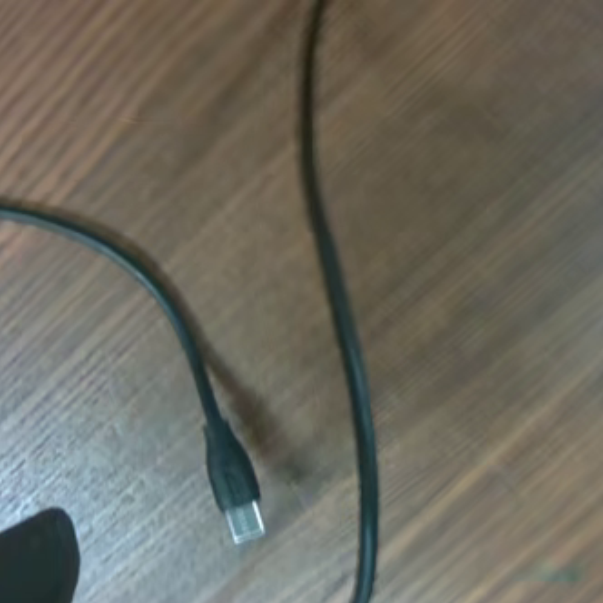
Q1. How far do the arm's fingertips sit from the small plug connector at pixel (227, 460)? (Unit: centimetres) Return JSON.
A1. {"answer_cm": 6.1}

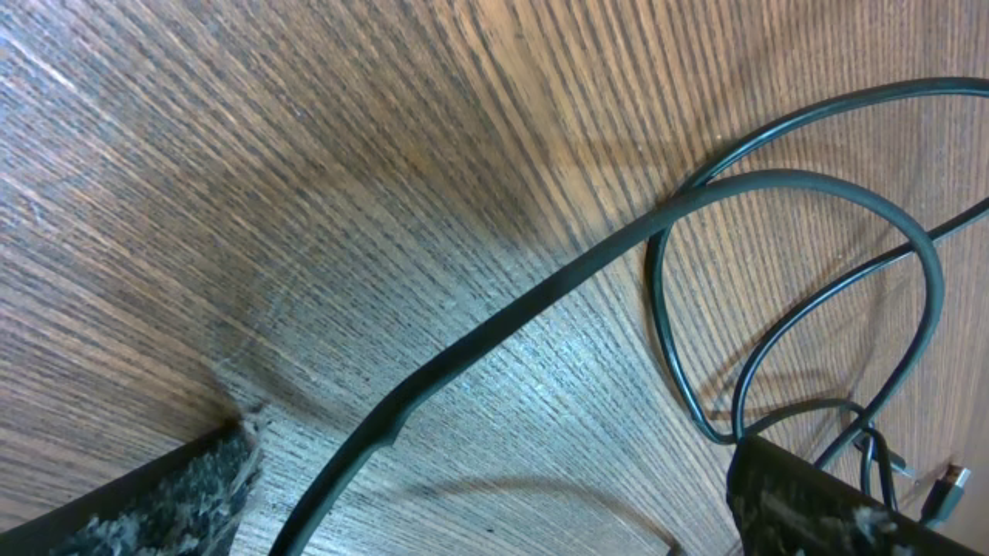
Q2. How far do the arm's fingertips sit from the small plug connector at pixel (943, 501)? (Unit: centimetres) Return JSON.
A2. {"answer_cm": 38.2}

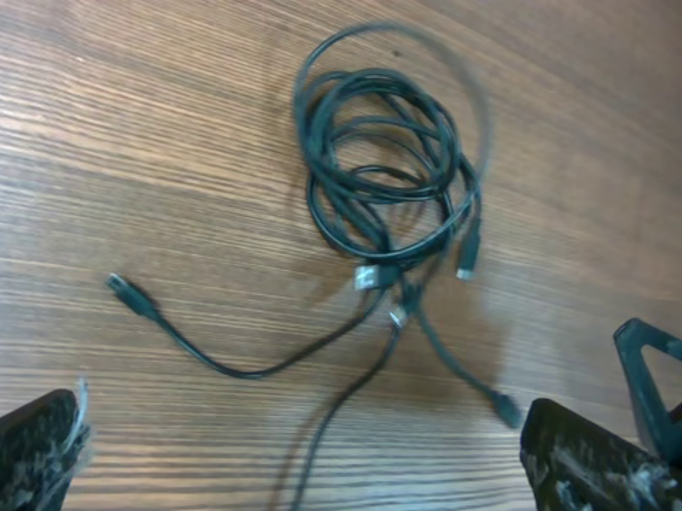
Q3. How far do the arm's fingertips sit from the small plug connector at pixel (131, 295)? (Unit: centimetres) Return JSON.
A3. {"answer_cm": 14.6}

